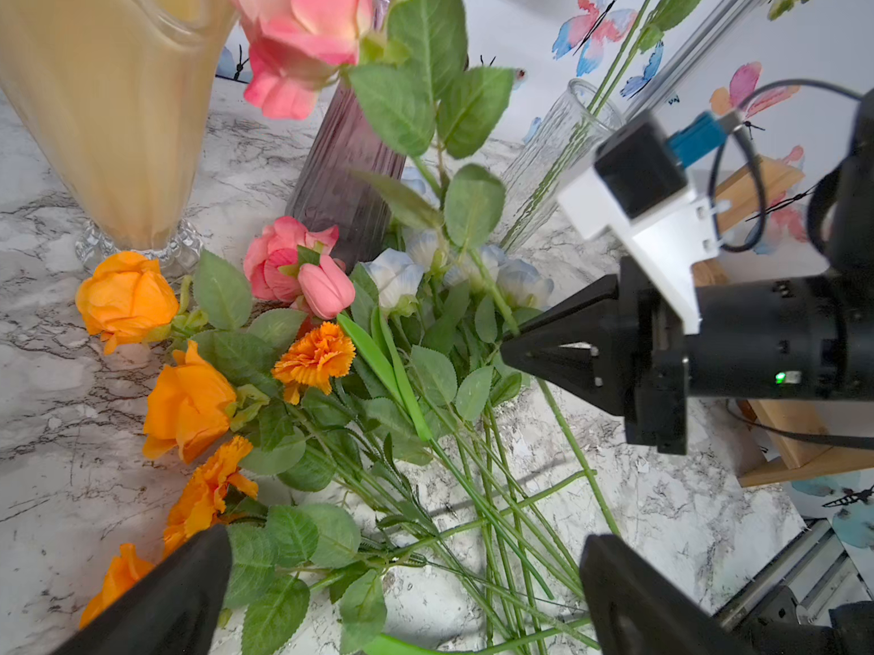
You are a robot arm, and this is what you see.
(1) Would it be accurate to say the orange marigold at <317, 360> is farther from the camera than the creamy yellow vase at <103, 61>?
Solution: Yes.
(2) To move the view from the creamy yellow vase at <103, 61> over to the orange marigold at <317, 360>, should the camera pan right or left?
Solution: Right.
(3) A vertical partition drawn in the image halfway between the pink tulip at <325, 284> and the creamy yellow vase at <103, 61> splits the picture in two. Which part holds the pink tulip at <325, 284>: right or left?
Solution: Right.
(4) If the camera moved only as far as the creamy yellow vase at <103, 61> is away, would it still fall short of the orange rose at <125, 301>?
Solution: Yes.
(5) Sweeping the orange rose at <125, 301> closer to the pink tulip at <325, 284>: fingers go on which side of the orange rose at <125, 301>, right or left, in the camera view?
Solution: Left.
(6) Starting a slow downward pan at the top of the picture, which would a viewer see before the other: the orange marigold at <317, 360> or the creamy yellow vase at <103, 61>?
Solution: The creamy yellow vase.
